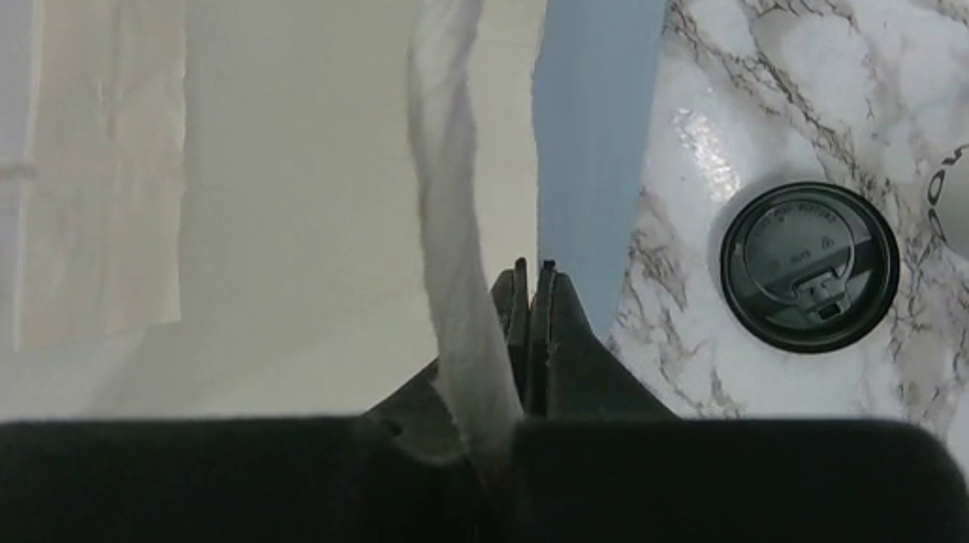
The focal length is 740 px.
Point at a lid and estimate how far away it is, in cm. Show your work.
Location: (810, 260)
Edge pixels: (721, 267), (898, 267)
Size in pixels = 898 − 721 = 177 px
Actual size ≈ 9.3 cm
Depth = focal length × actual size ÷ size in pixels = 740 × 9.3 ÷ 177 = 38.9 cm
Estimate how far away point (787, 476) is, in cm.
3.2
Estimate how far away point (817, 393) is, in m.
0.424
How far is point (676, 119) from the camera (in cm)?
40.9
